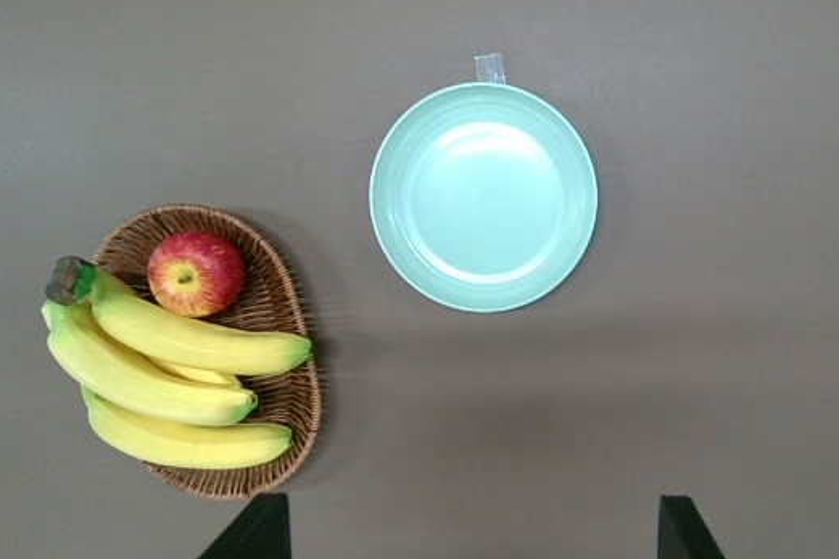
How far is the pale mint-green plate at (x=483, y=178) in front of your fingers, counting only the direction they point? about 40.2 centimetres
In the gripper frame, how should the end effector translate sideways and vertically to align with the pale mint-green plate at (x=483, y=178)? left by 1.8 centimetres, up by 11.2 centimetres
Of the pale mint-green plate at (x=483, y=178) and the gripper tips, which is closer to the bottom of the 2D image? the gripper tips
